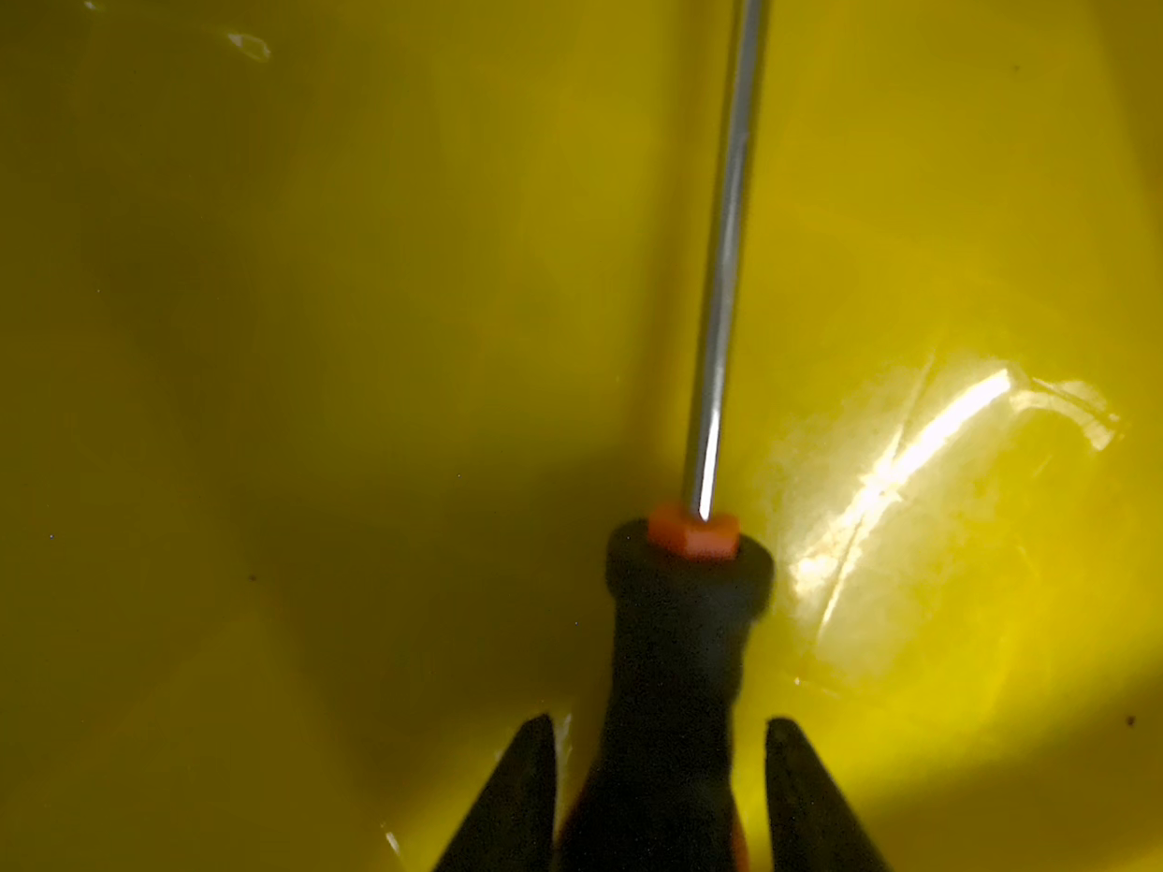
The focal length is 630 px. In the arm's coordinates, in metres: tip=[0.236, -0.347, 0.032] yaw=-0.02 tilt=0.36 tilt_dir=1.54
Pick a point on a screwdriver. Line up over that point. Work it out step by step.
Screwdriver: at (680, 642)
Where the gripper would land: (663, 773)
Offset right in the image ≈ 0.003 m
Offset up in the image ≈ 0.022 m
Image right, in the arm's axes = (cos(yaw), sin(yaw)) = (cos(-0.02), sin(-0.02)) = (1.000, -0.020)
Image up, in the arm's axes = (-sin(yaw), cos(yaw)) = (0.020, 1.000)
Move = offset right × image right + offset up × image up = 0.003 × (1.000, -0.020) + 0.022 × (0.020, 1.000) = (0.003, 0.022) m
Goal = tip + move = (0.236, -0.347) + (0.003, 0.022) = (0.239, -0.325) m
Length of the move = √(0.003² + 0.022²) = 0.022 m
Lined up before the move (within 0.02 m)? 0.022 ≥ 0.02, so no
